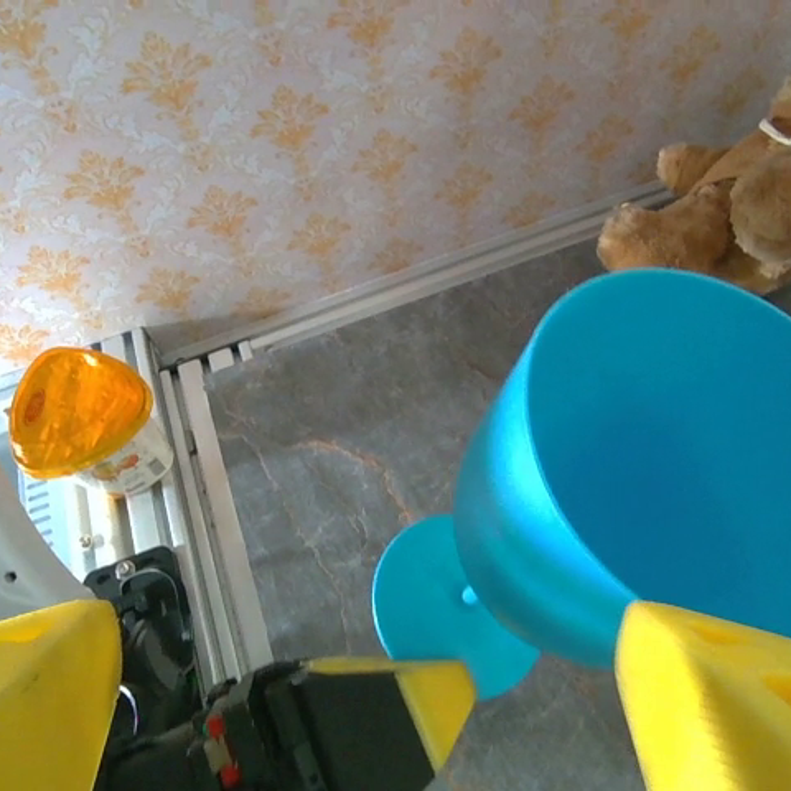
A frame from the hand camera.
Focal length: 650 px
measured fingertip distance to the brown plush toy: 41 cm
the blue cup distance (gripper tips): 11 cm
